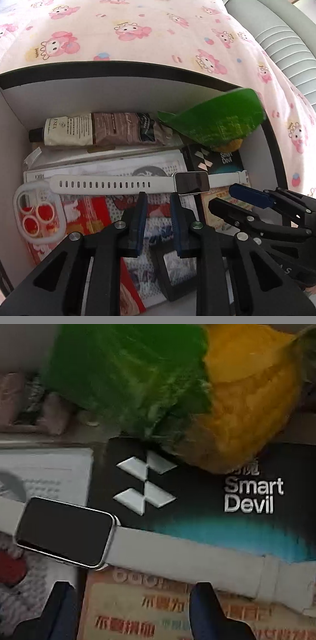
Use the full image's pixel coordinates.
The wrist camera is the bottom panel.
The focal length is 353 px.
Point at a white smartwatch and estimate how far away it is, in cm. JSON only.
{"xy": [67, 531], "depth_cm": 14.3}
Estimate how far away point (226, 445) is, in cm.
11.3
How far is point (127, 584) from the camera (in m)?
0.138
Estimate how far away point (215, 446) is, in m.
0.115
